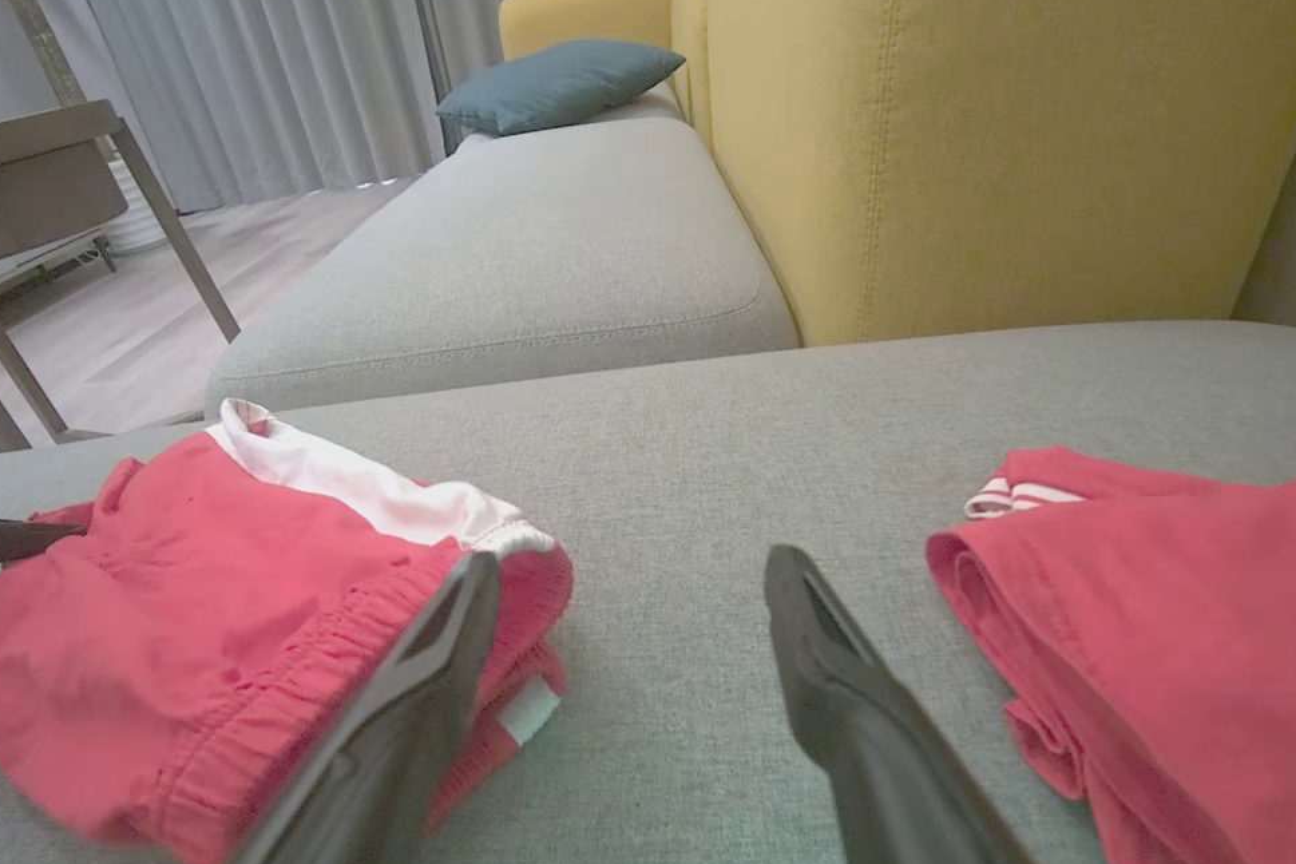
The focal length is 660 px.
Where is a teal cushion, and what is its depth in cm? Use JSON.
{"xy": [553, 87], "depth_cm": 143.3}
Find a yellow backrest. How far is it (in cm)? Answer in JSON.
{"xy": [1005, 145], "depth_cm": 40.5}
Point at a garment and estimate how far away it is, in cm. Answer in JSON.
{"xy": [155, 656], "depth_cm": 17.6}
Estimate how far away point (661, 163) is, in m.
0.95
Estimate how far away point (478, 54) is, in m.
3.12
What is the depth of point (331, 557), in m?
0.21
